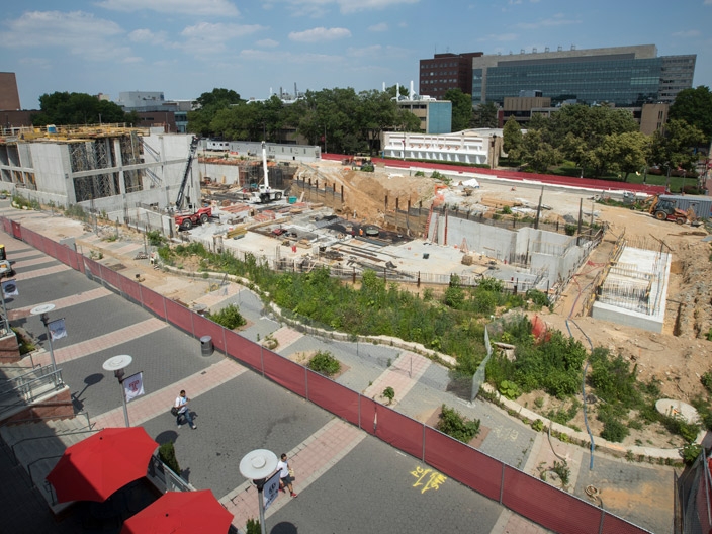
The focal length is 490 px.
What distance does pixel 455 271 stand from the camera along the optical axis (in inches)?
1393

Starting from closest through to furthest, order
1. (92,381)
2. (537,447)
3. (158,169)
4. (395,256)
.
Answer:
(537,447) < (92,381) < (395,256) < (158,169)

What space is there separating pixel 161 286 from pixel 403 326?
1385cm

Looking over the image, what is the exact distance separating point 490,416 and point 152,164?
156 ft

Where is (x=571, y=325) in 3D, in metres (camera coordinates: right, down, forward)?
(9.43, 2.54, 21.67)

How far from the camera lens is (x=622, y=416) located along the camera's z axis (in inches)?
614

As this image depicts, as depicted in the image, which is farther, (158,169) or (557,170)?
(557,170)

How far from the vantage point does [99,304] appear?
23.5 meters

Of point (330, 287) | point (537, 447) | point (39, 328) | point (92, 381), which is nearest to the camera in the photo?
point (537, 447)

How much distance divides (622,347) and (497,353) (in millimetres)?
5217

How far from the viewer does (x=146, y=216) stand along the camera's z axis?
45.7m

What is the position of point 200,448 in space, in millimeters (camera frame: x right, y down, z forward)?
(-4401, 5143, 13981)

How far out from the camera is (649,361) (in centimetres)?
1844

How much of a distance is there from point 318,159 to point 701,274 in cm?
5089

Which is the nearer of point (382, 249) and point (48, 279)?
point (48, 279)

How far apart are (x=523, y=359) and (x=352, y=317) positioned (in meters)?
7.24

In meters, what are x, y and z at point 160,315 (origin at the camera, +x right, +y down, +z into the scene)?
(-8.70, 2.13, 21.91)

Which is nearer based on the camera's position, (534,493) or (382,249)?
(534,493)

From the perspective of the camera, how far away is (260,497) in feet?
30.4

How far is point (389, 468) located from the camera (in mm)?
13233

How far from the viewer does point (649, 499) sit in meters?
12.5

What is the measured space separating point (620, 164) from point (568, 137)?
9327mm

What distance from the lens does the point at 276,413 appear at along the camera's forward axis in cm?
1548
